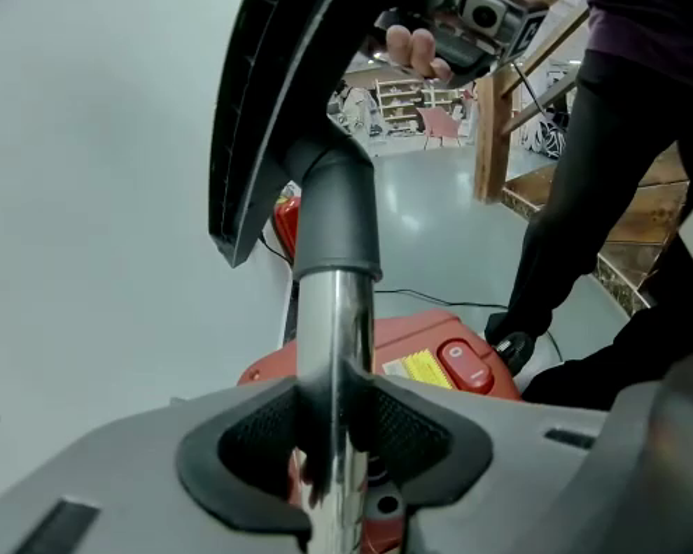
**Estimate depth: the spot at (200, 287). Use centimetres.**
Estimated at 32.5 cm.

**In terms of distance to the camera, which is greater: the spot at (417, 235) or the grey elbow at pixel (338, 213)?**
The spot at (417, 235) is further.

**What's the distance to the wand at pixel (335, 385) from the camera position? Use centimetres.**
That's 9.3 cm.

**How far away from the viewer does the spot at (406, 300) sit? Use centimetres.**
84.9 cm from the camera.

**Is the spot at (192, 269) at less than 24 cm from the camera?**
nope

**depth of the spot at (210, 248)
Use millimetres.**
The camera is 373 mm from the spot at (210, 248).

